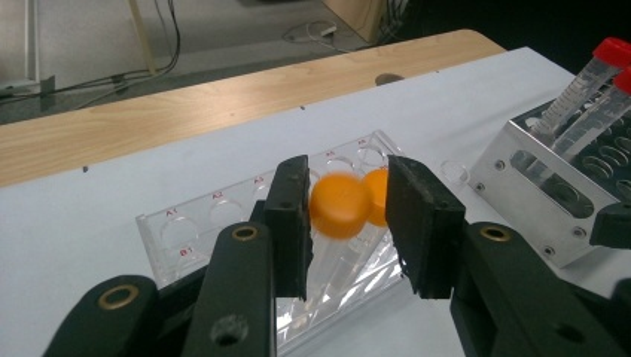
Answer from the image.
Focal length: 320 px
From the camera, how far is the point at column 189, row 33?

Approximately 173.8 centimeters

what depth is the point at column 292, row 42 at

Approximately 180.0 centimeters

Which is nearer to the camera, would you say: the point at column 130, row 54 or the orange-capped tube at pixel column 340, row 206?

The orange-capped tube at pixel column 340, row 206

how far away is the point at column 564, row 121 from the camera in this shot

Approximately 24.6 centimeters

